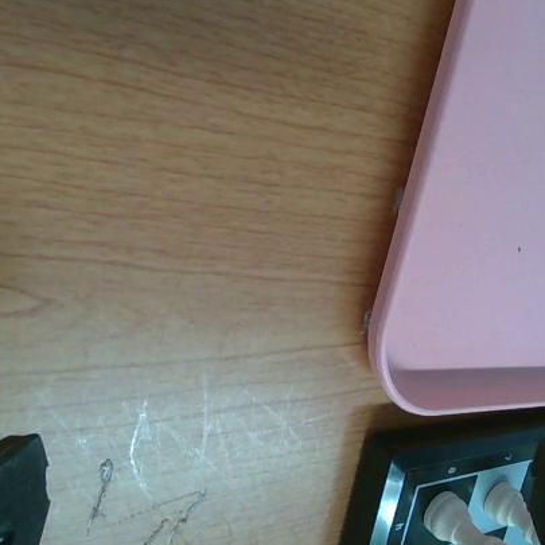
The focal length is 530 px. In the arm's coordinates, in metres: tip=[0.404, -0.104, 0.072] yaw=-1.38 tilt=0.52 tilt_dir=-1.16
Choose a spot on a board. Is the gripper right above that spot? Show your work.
Board: at (427, 463)
Spot straight below the gripper: (184, 344)
Offset right in the picture ≈ 0.079 m
Offset up in the picture ≈ -0.058 m
Picture right, in the arm's axes = (cos(yaw), sin(yaw)) = (cos(-1.38), sin(-1.38)) = (0.190, -0.982)
Picture up, in the arm's axes = (-sin(yaw), cos(yaw)) = (0.982, 0.190)
Move = offset right × picture right + offset up × picture up = 0.079 × (0.190, -0.982) + (-0.058) × (0.982, 0.190) = (-0.042, -0.089) m
New position = tip + move = (0.404, -0.104) + (-0.042, -0.089) = (0.362, -0.193) m
Distance to move = √((-0.042)² + (-0.089)²) = 0.098 m
Lined up (within 0.02 m)? 0.098 ≥ 0.02, so no
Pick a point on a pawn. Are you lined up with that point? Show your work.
Pawn: at (447, 518)
Spot straight below the gripper: (184, 344)
Offset right in the picture ≈ 0.084 m
Offset up in the picture ≈ -0.078 m
Picture right, in the arm's axes = (cos(yaw), sin(yaw)) = (cos(-1.38), sin(-1.38)) = (0.190, -0.982)
Picture up, in the arm's axes = (-sin(yaw), cos(yaw)) = (0.982, 0.190)
Move = offset right × picture right + offset up × picture up = 0.084 × (0.190, -0.982) + (-0.078) × (0.982, 0.190) = (-0.061, -0.097) m
New position = tip + move = (0.404, -0.104) + (-0.061, -0.097) = (0.343, -0.201) m
Distance to move = √((-0.061)² + (-0.097)²) = 0.115 m
Lined up (within 0.02 m)? 0.115 ≥ 0.02, so no
